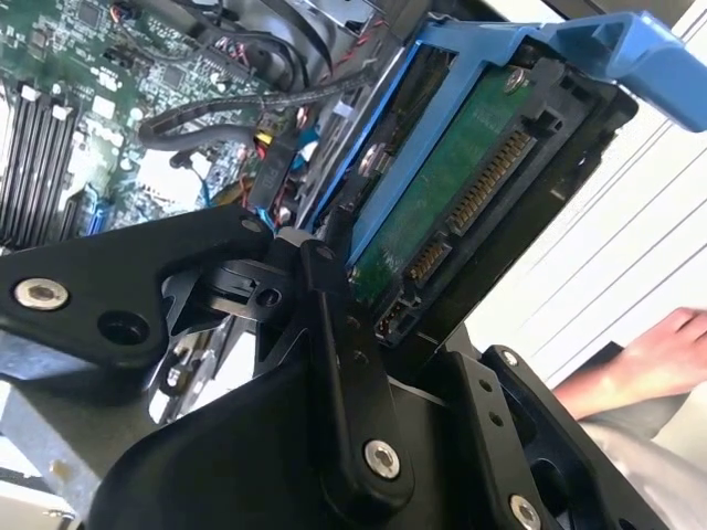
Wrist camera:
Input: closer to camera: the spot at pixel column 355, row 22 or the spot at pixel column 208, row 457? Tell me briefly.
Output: The spot at pixel column 208, row 457, I think.
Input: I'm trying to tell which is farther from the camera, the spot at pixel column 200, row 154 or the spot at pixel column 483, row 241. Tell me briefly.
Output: The spot at pixel column 200, row 154.
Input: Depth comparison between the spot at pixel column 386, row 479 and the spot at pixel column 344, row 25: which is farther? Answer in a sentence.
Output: The spot at pixel column 344, row 25 sits farther back.
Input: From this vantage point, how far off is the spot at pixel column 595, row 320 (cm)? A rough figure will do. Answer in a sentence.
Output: The depth is 42 cm.
